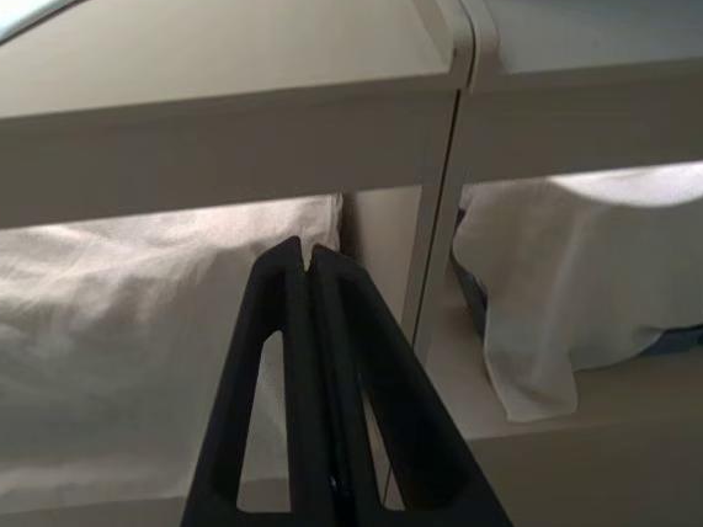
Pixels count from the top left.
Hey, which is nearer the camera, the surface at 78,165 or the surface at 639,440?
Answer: The surface at 78,165
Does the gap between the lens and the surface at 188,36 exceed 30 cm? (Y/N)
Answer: Y
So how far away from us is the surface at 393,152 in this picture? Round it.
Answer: Around 59 cm
